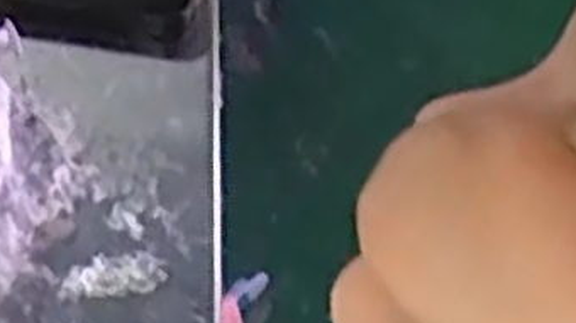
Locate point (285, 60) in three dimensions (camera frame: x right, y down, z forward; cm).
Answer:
(-0.3, -12.9, 162.3)

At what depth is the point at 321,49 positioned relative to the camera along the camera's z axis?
61.82 inches

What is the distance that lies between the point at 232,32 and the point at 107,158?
46.83 inches

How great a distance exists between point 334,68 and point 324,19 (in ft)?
0.28

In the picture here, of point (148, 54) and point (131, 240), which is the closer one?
point (131, 240)

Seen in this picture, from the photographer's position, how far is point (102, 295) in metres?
0.42

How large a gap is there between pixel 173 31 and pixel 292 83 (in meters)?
1.07

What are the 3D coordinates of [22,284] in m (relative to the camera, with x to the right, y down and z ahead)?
(-0.089, 0.042, 0.423)

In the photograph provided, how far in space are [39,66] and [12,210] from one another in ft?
0.26

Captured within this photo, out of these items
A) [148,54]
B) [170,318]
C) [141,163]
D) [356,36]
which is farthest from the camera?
[356,36]

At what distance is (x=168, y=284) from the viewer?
1.408 feet

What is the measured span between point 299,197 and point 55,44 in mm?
935

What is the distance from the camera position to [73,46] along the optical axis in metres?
0.51

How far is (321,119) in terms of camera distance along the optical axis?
1.52 metres

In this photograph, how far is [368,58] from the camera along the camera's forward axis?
1518 mm

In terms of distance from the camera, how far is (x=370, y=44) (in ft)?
5.02

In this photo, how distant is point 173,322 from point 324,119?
110.8cm

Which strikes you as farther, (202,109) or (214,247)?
(202,109)

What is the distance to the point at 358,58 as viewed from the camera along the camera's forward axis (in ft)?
5.02

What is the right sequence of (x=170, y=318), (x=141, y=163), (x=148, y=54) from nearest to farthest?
(x=170, y=318) < (x=141, y=163) < (x=148, y=54)

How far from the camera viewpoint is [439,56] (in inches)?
62.81

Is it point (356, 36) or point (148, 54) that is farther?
point (356, 36)

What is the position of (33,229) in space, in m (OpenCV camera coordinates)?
(-0.088, 0.023, 0.433)
